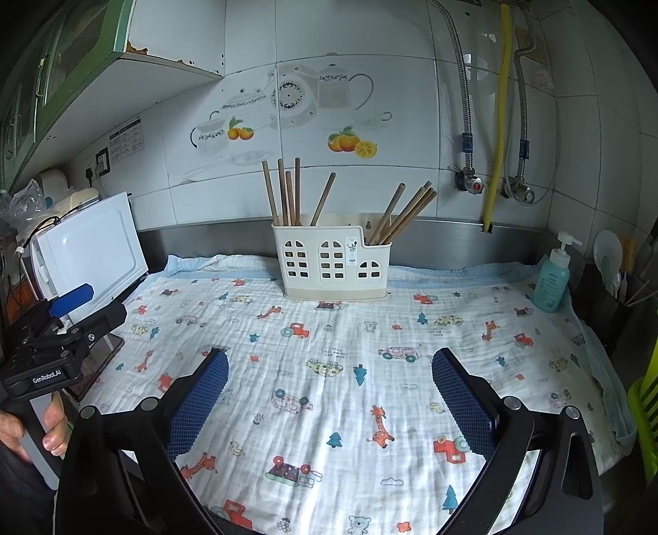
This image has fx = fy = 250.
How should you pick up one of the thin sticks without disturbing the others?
Grip a single stick gently near its upper end and lift it straight along its length until it clears the basket.
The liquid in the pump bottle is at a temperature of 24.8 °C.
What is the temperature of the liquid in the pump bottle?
24.8 °C
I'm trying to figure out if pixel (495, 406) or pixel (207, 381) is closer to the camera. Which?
pixel (495, 406)
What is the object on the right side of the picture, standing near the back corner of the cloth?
It is a teal pump bottle with a white top.
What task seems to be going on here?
It looks like chopsticks are being sorted or placed into the compartments of a holder.
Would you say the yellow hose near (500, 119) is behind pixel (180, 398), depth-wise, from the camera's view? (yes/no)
yes
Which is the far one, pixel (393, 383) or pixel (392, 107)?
pixel (392, 107)
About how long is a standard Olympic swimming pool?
50 metres
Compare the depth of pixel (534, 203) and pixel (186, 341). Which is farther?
pixel (534, 203)
